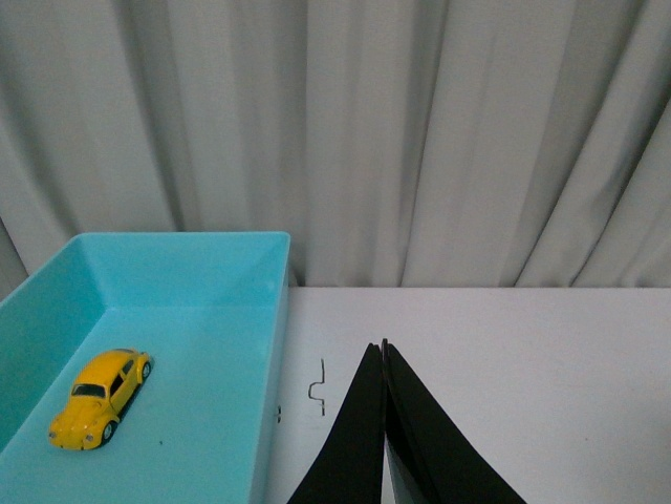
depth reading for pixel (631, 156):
46.2 cm
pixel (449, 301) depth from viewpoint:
53.3 cm
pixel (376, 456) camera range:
6.5 cm
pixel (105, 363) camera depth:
37.8 cm
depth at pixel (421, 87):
42.0 cm
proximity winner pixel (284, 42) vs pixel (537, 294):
pixel (284, 42)
